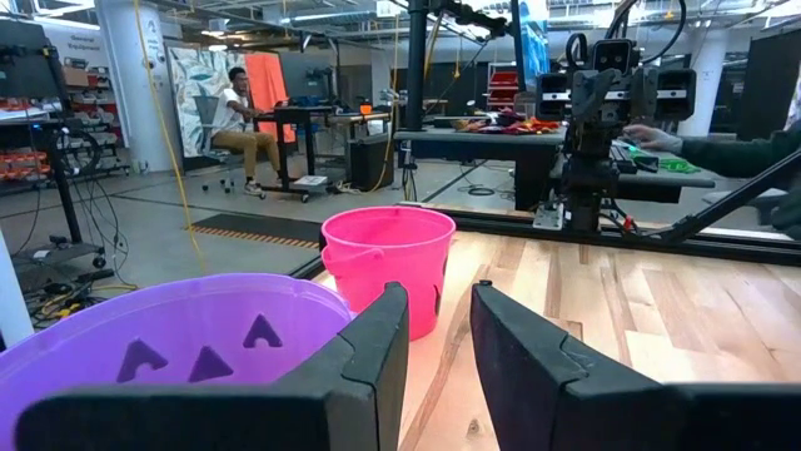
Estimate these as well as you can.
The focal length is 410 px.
<question>How far is the fingertip position from the purple bucket at (229, 327)? Use millimeters.</question>
<answer>216 millimetres</answer>
